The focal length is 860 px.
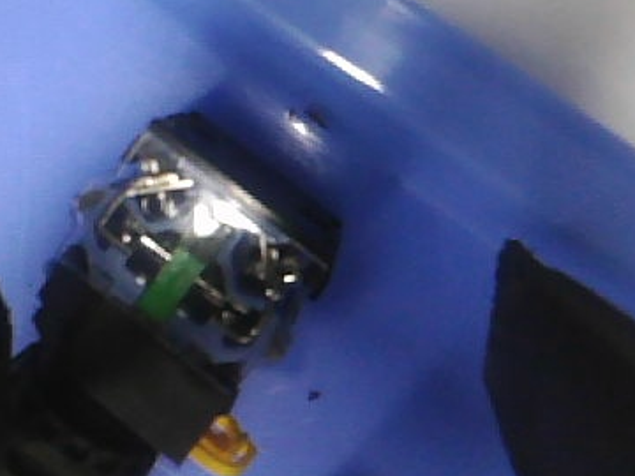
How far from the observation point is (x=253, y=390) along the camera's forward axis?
0.159 m

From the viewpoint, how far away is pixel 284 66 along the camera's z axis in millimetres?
134

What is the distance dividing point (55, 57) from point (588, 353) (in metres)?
0.102

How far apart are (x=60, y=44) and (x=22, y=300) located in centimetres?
4.8

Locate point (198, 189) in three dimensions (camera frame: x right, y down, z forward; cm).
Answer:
(-1.7, -0.7, 12.1)

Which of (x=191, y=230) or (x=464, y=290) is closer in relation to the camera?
(x=191, y=230)

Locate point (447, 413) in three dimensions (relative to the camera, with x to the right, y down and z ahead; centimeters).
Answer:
(2.2, 3.0, 15.6)

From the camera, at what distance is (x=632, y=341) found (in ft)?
0.310

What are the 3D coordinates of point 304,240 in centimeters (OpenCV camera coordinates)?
(-0.2, 0.0, 12.4)

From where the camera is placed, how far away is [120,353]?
12.7 cm

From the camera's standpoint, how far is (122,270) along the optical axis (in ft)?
0.408

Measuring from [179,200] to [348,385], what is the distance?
0.053m

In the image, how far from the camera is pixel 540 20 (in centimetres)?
14.3

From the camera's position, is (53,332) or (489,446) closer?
(53,332)

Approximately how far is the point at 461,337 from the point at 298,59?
57mm

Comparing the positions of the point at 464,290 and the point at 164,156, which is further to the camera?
the point at 464,290

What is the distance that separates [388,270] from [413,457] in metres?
0.033

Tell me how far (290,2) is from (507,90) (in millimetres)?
32

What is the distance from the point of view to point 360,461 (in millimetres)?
160

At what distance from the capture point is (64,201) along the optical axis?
15.6 centimetres

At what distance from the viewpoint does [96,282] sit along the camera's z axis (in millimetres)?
126
